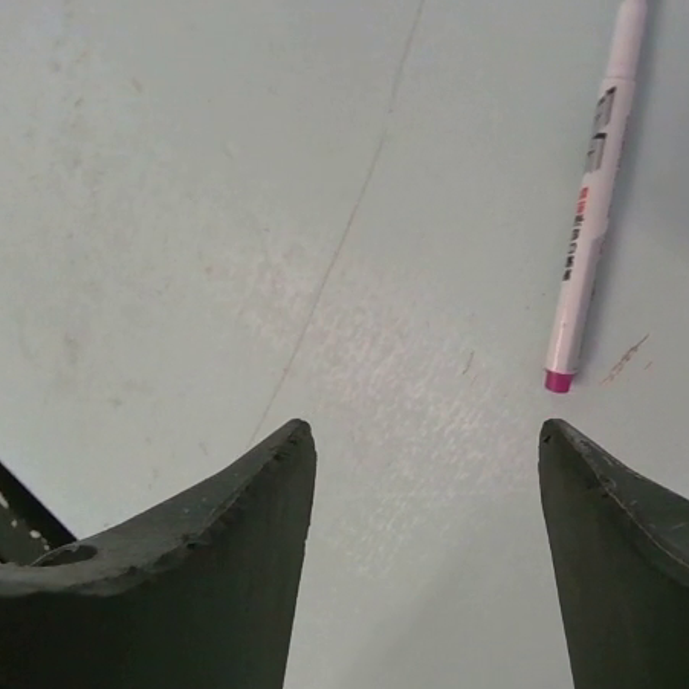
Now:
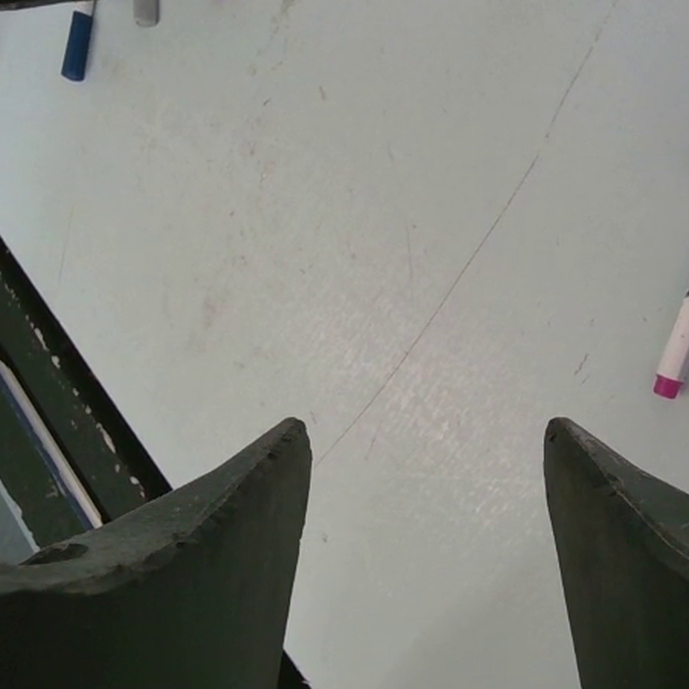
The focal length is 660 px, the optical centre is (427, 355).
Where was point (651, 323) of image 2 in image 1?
[533, 311]
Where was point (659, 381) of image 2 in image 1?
[548, 375]
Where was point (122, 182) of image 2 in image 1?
out of view
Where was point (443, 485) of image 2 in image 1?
[349, 504]
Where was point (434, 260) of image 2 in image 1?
[294, 266]
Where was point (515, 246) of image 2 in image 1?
[377, 241]
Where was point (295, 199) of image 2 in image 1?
[133, 212]
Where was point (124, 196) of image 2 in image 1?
out of view
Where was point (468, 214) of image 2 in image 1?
[321, 210]
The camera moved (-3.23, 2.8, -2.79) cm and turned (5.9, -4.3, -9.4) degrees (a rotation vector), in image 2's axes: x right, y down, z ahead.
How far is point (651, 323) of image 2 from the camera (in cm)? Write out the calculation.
Match in image 1: (533, 311)
Lens distortion: small
Corrected for the turn = (533, 311) rotated by (-5.9, 4.3, 9.4) degrees = (585, 401)
Shift in y = 401 − 323 = 78 px
Pixels from centre = 401 − 355 = 46 px
Depth = (focal length × move down − pixels from centre × move ahead) / shift = (660 × 2.8 − 46 × (-2.79)) / 78 = (1848 − (-128.34)) / 78 = 1976.34 / 78 = 25.3 cm
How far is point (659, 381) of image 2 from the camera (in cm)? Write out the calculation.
Match in image 1: (548, 375)
Lens distortion: small
Corrected for the turn = (548, 375) rotated by (-5.9, 4.3, 9.4) degrees = (591, 468)
Shift in y = 468 − 381 = 87 px
Pixels from centre = 468 − 355 = 113 px
Depth = (focal length × move down − pixels from centre × move ahead) / shift = (660 × 2.8 − 113 × (-2.79)) / 87 = (1848 − (-315.27)) / 87 = 2163.27 / 87 = 24.9 cm
